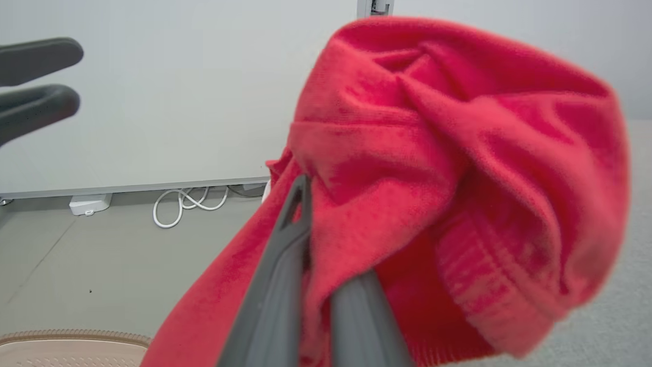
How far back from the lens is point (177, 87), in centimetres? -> About 64.7 centimeters.
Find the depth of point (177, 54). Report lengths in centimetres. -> The depth is 60.8 centimeters.
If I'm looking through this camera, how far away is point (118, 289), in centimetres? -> Approximately 61.8 centimeters.
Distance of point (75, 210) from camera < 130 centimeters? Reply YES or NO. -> YES.
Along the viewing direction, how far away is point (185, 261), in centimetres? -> About 68.4 centimeters.
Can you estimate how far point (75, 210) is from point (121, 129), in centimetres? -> Looks like 29.9 centimeters.
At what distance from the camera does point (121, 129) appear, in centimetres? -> It's about 68.5 centimeters away.
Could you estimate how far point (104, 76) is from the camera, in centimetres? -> About 61.1 centimeters.
